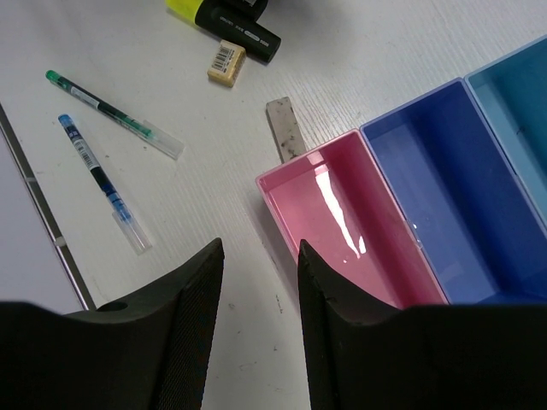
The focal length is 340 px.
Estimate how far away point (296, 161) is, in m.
0.218
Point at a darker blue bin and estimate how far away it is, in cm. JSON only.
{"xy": [470, 213], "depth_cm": 26.9}
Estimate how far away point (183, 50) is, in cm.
29.7
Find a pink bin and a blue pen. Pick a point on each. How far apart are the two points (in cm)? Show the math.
Pink bin: pixel (329, 198), depth ≈ 27.9 cm
Blue pen: pixel (122, 215), depth ≈ 28.8 cm
Offset across the image ≈ 17.8 cm
Depth offset = 28.8 - 27.9 = 0.9 cm
Straight-line distance = sqrt(offset across the image^2 + depth offset^2) = sqrt(17.8^2 + 0.9^2) = 17.8 cm
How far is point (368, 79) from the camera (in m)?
0.287
